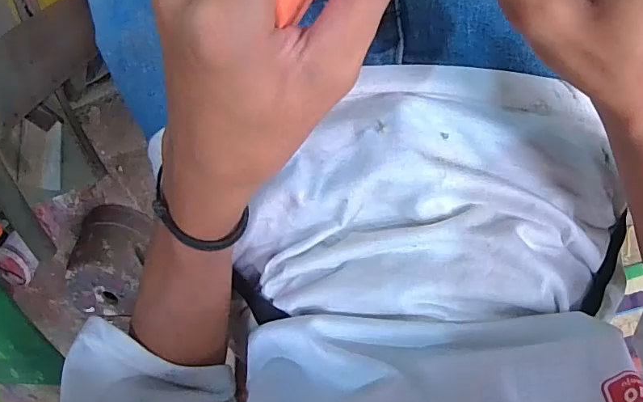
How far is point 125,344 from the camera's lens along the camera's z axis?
282mm

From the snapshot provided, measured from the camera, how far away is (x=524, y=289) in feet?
0.900

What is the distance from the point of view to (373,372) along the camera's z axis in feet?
0.873

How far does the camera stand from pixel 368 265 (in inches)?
11.59

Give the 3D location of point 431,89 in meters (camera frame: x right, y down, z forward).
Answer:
(0.062, -0.063, 0.272)

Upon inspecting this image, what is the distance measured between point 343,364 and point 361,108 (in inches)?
5.66

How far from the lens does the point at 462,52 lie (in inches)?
10.62

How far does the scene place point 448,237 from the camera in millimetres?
276

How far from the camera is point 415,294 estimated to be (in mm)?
278

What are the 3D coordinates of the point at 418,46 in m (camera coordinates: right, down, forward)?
(0.053, -0.087, 0.268)

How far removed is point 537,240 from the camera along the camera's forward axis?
0.938 ft

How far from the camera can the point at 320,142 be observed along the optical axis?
274 millimetres

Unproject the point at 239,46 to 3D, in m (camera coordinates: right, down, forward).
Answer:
(-0.023, -0.040, 0.127)
